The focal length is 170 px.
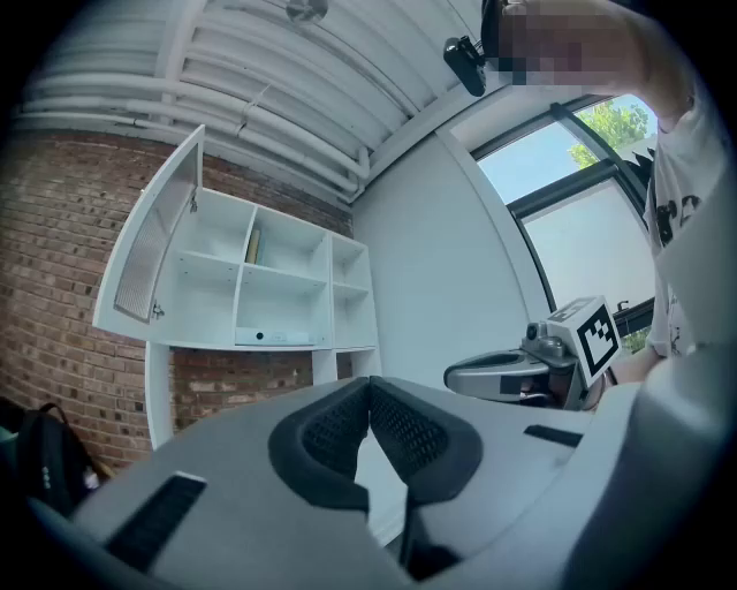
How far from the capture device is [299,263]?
3.583 feet

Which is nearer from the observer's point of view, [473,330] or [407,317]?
[473,330]

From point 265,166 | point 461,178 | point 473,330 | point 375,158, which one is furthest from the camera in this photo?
point 375,158

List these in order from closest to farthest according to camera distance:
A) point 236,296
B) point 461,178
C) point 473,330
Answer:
point 236,296
point 473,330
point 461,178

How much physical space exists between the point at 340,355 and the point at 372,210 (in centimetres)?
126.0

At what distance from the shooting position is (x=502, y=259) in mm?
723

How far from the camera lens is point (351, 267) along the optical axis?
127.1 centimetres

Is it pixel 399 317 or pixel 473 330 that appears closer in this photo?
pixel 473 330

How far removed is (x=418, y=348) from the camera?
98.9cm

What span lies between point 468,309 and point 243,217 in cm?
126.1

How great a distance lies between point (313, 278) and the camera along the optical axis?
852 millimetres

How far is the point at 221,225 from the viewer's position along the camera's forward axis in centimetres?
74.9

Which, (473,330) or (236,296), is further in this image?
(473,330)

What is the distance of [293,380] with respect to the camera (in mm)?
920

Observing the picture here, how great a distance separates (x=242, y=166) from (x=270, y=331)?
4.506ft

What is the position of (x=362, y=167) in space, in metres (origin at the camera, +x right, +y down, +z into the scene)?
(-0.060, -1.024, 1.248)

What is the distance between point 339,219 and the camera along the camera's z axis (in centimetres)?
162.8

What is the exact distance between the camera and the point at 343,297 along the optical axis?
1.176 metres

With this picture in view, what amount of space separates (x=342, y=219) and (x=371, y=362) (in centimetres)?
135.9

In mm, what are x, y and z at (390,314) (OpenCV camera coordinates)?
(147, 149, 1178)

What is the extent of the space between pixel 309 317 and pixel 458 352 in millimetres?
859

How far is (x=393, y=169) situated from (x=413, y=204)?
537mm

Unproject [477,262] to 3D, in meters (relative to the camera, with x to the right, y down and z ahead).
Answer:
(0.561, -0.158, 0.816)
